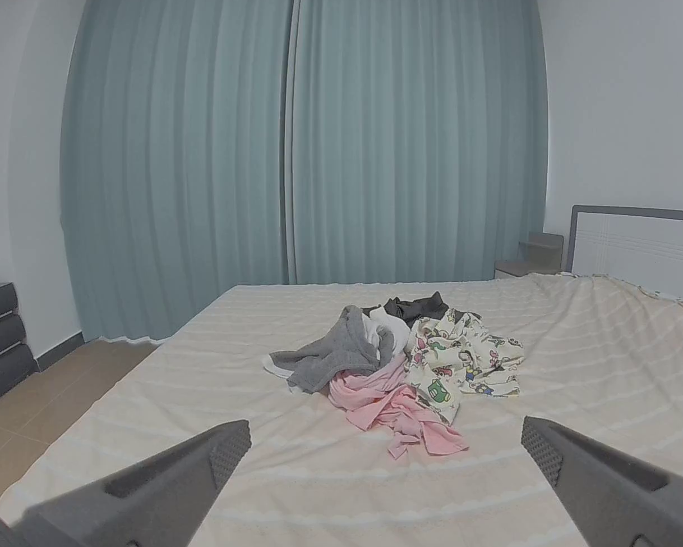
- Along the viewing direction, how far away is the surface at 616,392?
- Approx. 42.5 cm.
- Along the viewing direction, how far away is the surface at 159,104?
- Approx. 147.1 cm.
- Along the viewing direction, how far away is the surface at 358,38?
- Approx. 144.4 cm.
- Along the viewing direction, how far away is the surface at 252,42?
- Approx. 141.6 cm.
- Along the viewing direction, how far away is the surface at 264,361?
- Approx. 68.2 cm.
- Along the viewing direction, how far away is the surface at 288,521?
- Approx. 29.4 cm.
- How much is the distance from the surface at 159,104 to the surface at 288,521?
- Approx. 204.1 cm.
